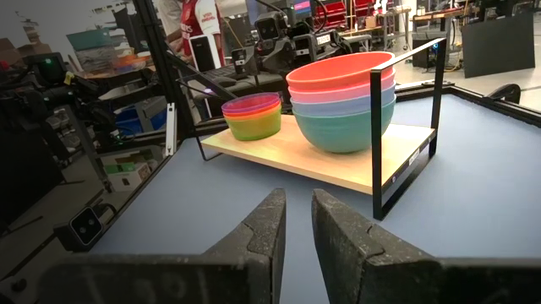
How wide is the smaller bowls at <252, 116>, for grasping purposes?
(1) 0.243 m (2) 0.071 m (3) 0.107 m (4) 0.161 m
3
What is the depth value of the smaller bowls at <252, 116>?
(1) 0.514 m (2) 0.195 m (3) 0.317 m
1
